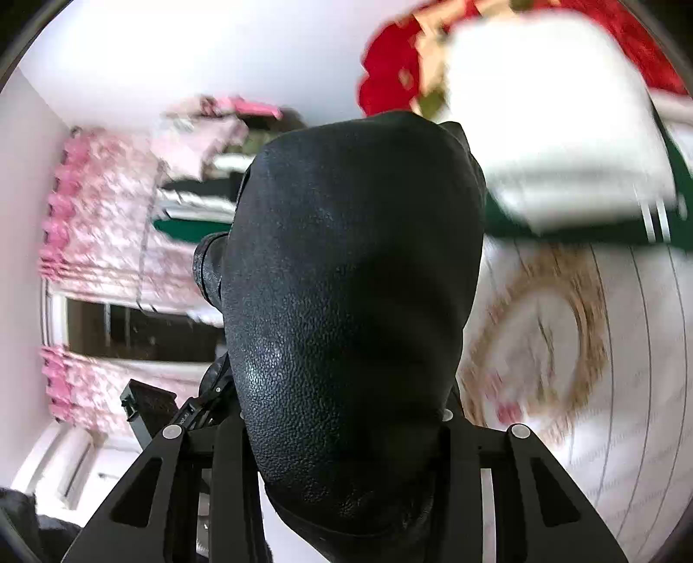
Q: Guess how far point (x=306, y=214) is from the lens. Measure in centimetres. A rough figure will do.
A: 7 cm, roughly.
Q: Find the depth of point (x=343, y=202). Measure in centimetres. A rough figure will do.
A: 7 cm, roughly.
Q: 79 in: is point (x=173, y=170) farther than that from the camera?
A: No
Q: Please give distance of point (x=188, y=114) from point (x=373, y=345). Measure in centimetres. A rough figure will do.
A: It comes to 186 cm.
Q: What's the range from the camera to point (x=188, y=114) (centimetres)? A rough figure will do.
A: Its depth is about 117 cm.
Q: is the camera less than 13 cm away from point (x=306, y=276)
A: Yes
